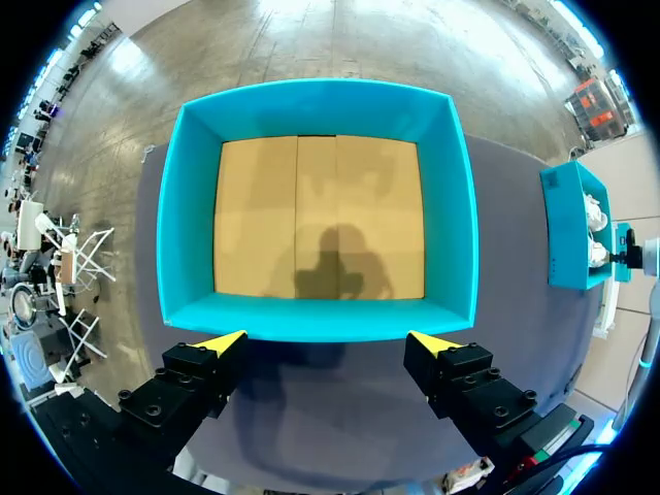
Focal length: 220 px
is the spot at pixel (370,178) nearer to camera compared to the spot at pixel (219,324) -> Nope
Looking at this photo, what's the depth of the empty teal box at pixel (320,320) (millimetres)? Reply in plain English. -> It's 249 mm away.
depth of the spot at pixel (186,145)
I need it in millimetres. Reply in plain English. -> Close to 231 mm.
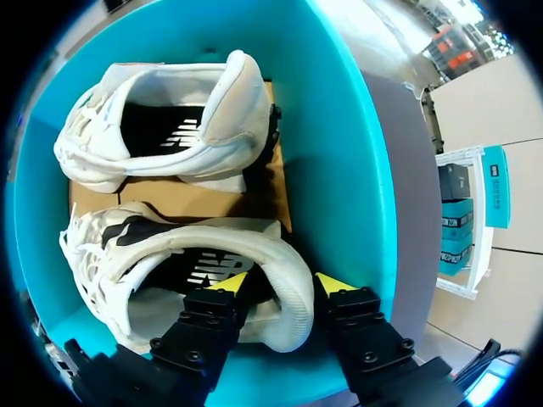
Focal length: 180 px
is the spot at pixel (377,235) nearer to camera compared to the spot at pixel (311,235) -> Yep
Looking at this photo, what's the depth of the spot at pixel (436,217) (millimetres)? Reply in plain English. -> It's 252 mm away.
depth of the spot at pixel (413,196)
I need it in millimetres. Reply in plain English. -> Close to 236 mm.
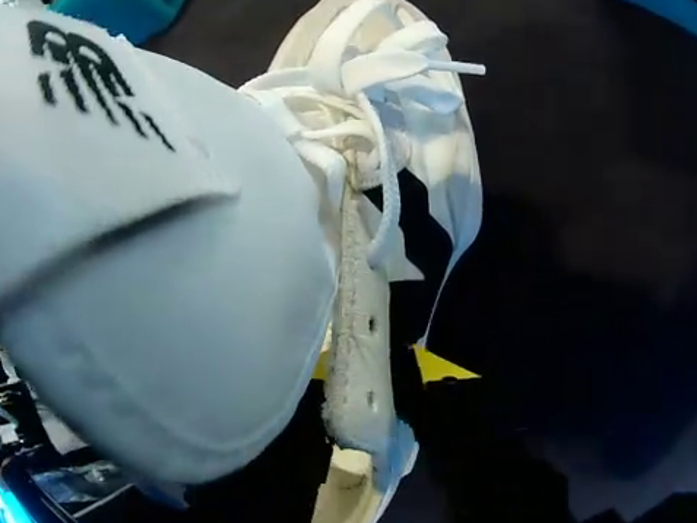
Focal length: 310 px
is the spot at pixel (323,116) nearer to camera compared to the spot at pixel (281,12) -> Yep
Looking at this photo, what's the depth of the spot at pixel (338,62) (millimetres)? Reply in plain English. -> It's 80 mm away.
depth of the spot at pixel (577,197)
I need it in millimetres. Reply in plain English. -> Close to 132 mm.
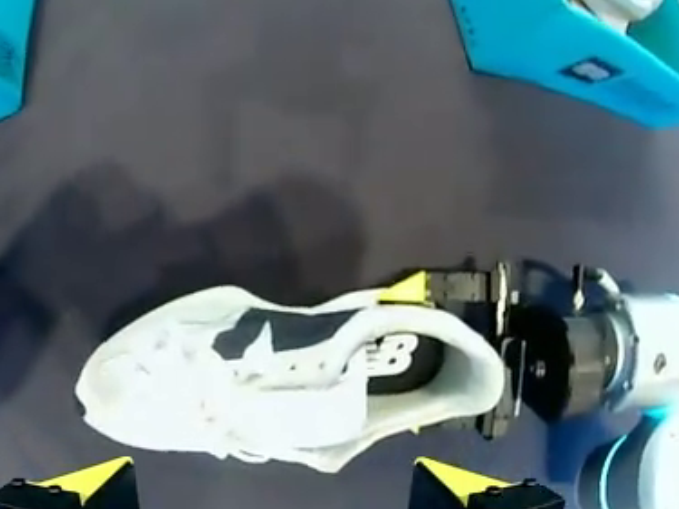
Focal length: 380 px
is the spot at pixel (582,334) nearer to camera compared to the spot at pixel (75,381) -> Yep
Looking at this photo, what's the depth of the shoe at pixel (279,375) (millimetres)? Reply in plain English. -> It's 197 mm away.
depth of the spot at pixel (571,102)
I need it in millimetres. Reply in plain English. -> Close to 362 mm.
